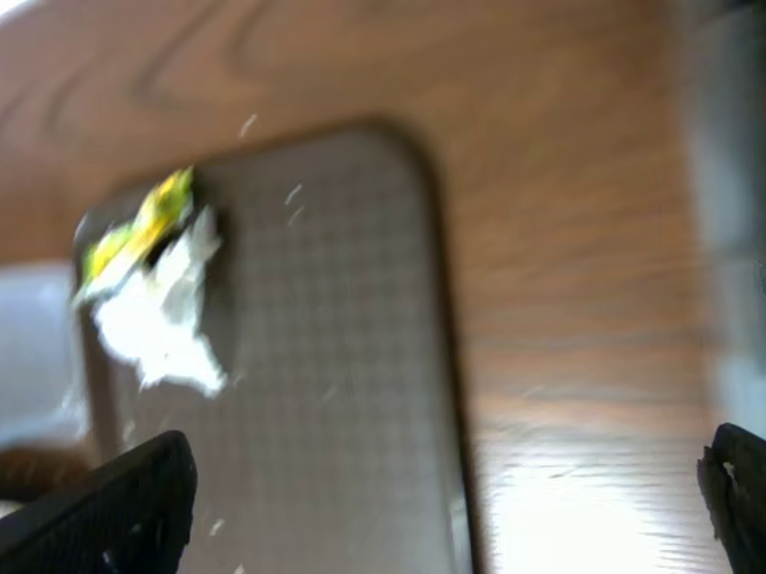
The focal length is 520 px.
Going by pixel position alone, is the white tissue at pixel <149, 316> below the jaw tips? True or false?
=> false
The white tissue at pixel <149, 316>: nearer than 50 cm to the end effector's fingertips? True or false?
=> true
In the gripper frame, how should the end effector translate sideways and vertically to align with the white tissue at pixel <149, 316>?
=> left 19.1 cm / down 8.7 cm
